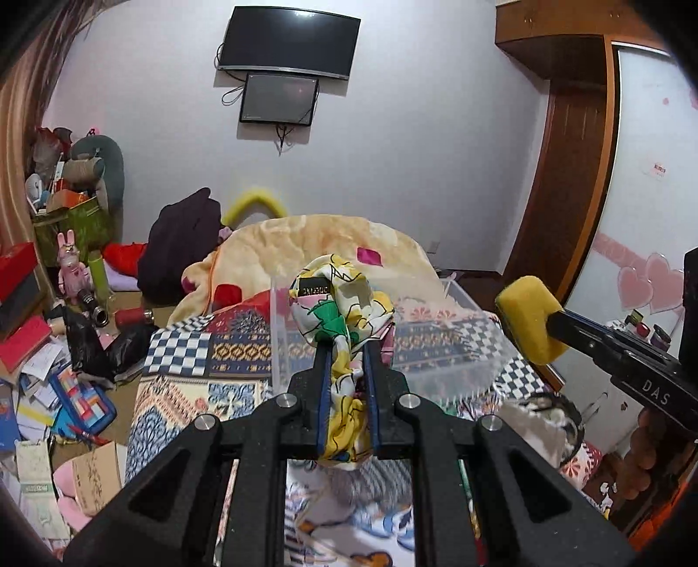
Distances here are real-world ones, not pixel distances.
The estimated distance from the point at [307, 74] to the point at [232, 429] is 1590 millimetres.
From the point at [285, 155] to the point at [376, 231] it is 850 millimetres.
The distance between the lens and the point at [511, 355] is 250 millimetres.
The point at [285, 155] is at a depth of 1385 millimetres.
